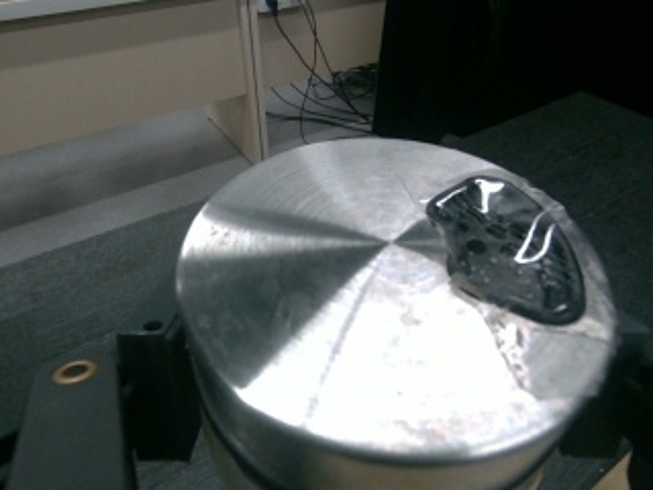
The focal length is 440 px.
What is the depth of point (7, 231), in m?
1.637
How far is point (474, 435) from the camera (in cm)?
5.6
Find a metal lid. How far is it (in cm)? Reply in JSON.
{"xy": [380, 368], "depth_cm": 6.2}
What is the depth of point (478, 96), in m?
1.210
